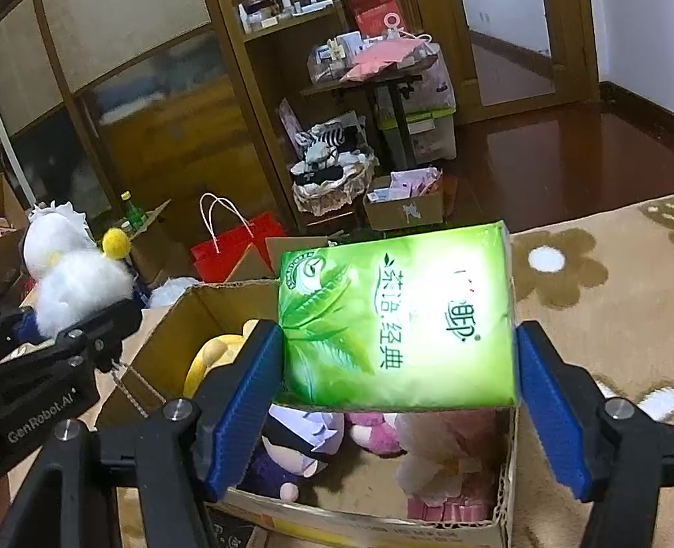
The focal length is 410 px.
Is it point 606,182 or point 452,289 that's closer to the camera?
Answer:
point 452,289
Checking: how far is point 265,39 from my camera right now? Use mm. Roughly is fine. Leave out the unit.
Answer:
1213
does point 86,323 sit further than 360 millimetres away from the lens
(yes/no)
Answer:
No.
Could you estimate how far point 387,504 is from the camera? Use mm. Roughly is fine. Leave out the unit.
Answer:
238
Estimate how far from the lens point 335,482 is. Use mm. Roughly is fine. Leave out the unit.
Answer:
261
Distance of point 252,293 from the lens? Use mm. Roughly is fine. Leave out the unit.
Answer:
294
